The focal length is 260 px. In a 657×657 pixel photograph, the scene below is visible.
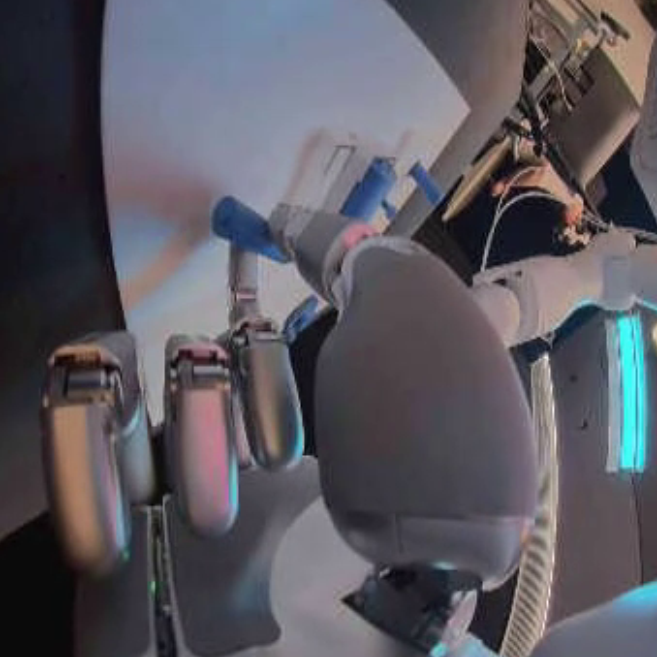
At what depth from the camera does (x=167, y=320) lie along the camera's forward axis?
151 millimetres

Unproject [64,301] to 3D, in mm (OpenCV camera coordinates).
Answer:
(-116, -8, 77)

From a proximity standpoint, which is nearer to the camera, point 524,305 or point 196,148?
point 196,148

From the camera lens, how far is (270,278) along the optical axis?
22.5cm

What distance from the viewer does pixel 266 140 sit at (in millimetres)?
107

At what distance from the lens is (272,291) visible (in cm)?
25.3

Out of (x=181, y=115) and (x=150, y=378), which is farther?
(x=150, y=378)

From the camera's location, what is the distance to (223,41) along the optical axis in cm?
6.0

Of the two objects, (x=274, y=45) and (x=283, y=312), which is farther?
(x=283, y=312)

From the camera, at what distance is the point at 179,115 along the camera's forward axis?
6.8 centimetres

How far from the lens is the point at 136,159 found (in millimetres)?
67

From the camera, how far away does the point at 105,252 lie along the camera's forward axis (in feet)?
0.271

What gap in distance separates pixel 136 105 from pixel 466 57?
10.36 inches

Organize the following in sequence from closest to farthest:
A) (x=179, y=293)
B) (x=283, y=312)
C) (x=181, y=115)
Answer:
1. (x=181, y=115)
2. (x=179, y=293)
3. (x=283, y=312)

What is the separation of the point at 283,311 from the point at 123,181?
26.6 centimetres

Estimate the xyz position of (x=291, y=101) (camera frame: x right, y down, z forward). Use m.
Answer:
(-0.015, -0.083, 0.100)

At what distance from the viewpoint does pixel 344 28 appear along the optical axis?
8.5 cm

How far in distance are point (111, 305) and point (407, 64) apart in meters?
0.211

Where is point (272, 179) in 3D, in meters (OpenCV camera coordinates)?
(-0.030, -0.066, 0.131)

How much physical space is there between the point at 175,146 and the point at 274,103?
4.5 centimetres

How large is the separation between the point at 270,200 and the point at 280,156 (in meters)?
0.026

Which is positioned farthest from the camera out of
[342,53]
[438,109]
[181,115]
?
[438,109]

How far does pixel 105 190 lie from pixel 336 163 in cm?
11.8
